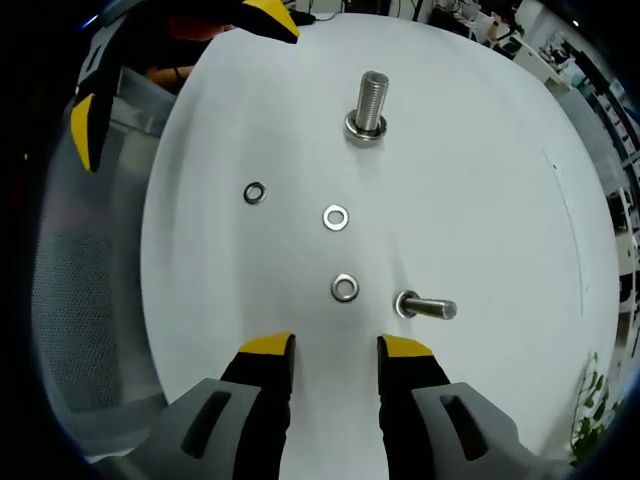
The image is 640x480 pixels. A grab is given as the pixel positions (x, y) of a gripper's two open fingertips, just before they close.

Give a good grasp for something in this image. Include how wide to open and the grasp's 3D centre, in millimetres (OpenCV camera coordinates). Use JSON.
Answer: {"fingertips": [[342, 103], [395, 115]], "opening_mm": 41, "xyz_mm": [32, -104, 136]}

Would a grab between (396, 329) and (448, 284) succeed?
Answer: Yes

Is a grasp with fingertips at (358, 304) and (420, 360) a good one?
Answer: No

